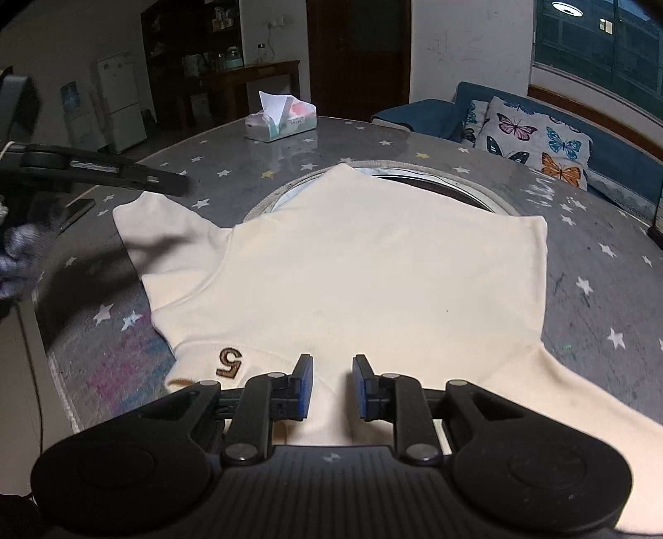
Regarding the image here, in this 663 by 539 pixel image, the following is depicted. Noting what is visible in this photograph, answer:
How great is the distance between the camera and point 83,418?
0.500ft

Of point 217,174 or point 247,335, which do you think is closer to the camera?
point 247,335

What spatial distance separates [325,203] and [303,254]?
3.52 inches

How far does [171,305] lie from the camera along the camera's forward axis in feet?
0.733

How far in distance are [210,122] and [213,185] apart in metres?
3.614

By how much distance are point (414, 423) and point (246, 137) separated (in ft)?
2.068

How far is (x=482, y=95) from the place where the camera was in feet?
4.406

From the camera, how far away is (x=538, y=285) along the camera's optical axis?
0.223 metres

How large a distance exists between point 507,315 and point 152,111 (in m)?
4.786

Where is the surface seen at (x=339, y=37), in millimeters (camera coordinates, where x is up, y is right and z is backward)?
(2004, 66, -1870)

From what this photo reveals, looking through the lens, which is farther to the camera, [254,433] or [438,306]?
[438,306]

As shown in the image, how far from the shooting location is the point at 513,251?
0.868 ft

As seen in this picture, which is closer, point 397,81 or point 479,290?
point 479,290

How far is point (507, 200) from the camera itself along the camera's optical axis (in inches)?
13.89

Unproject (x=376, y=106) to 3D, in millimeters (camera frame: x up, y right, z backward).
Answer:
(1370, 343, -2041)

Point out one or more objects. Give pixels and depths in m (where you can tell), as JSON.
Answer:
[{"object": "tissue box", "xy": [279, 118], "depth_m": 0.508}, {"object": "grey star-patterned table", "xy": [601, 282]}, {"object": "phone", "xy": [77, 211], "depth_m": 0.380}, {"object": "round inset", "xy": [414, 182], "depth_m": 0.385}, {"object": "cream shirt", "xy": [373, 273], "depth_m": 0.250}]

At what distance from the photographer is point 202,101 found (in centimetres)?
322.7

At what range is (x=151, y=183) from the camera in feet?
0.565
